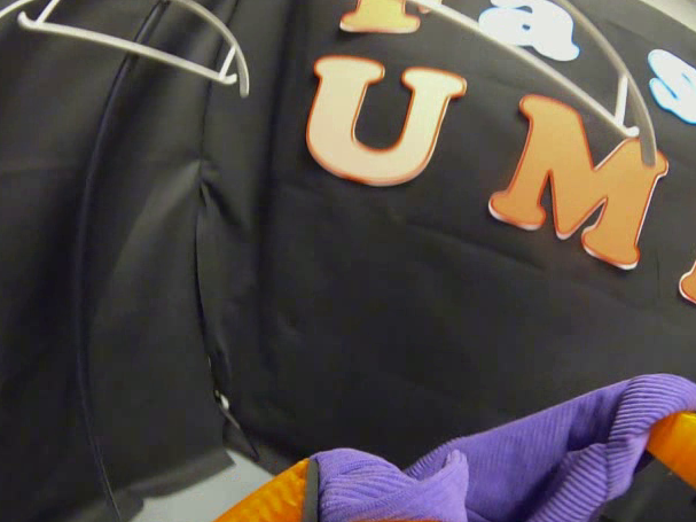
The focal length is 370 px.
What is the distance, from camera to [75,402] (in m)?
0.504

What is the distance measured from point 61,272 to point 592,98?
1.026m

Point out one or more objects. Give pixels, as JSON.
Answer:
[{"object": "purple ribbed garment", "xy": [538, 456]}]

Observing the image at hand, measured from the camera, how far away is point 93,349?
1.788ft

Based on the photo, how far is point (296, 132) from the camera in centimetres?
73.6

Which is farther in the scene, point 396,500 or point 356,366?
point 356,366

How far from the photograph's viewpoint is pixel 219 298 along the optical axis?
80.3 cm

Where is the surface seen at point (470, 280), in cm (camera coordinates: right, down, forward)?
(21.6, 3.6, 61.9)

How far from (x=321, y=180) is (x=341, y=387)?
480mm

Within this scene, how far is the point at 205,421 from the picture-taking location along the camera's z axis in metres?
0.806

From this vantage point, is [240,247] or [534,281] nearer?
[534,281]

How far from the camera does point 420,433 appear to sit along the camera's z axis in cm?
66.1

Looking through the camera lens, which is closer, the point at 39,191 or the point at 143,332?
the point at 39,191

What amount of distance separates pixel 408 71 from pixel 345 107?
0.155 m

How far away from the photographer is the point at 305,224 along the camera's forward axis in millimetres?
729

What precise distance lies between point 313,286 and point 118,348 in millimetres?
422

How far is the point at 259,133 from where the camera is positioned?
0.761 m

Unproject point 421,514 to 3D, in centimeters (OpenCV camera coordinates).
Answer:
(2.4, 8.7, 8.5)
